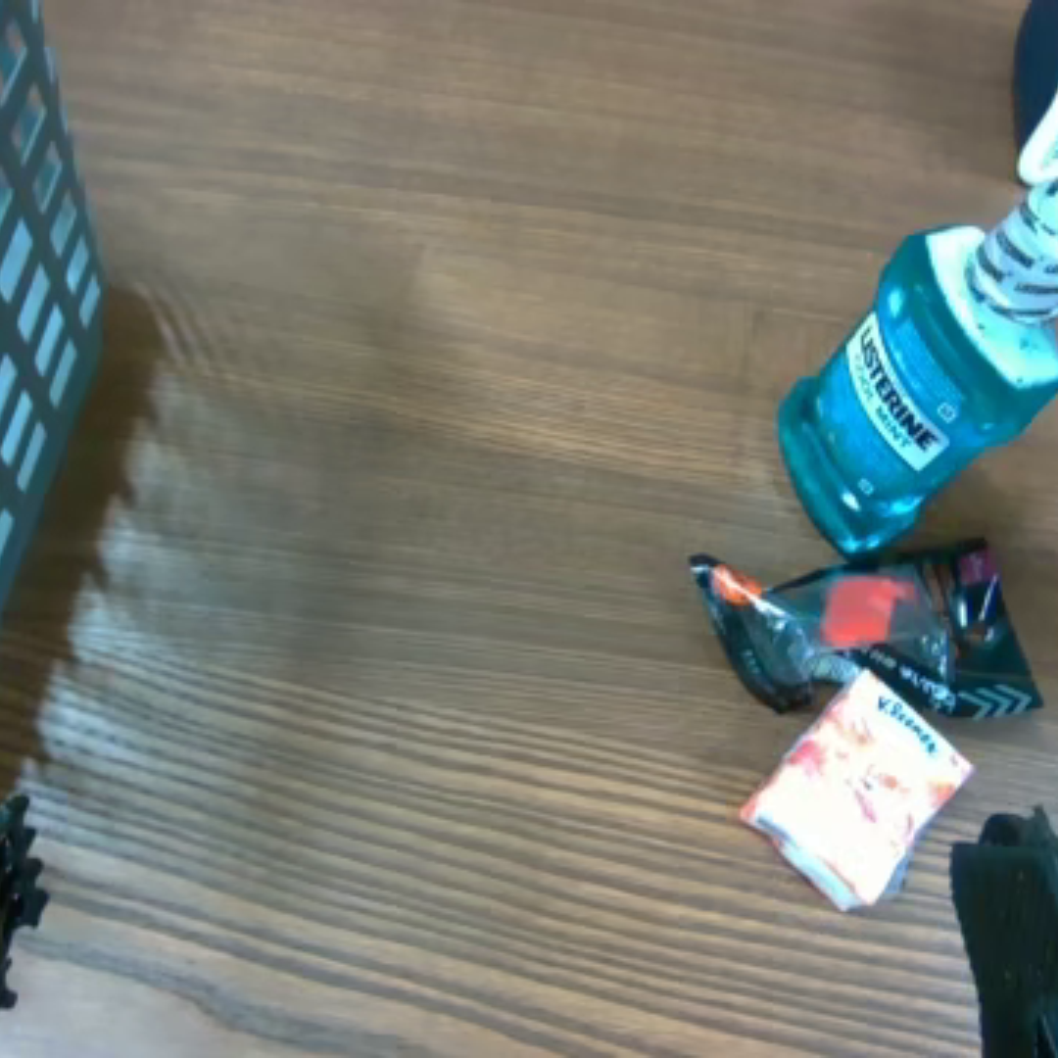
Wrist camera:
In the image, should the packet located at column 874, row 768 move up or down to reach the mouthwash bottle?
up
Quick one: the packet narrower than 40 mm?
nope
